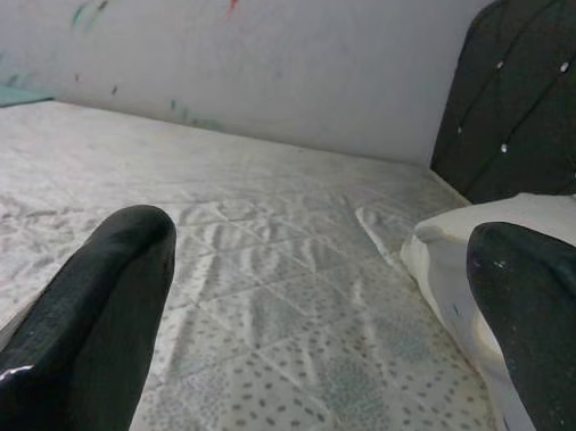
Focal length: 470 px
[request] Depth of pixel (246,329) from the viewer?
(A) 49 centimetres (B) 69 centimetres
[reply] A
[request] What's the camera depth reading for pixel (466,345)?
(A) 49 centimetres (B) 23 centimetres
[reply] A
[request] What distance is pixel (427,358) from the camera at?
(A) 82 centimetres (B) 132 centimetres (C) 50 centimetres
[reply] C
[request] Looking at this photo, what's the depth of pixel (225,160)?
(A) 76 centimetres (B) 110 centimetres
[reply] B
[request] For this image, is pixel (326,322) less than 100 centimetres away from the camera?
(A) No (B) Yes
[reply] B
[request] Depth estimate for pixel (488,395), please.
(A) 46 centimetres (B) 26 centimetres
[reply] A
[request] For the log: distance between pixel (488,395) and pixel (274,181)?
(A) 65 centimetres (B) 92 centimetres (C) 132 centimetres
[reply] A
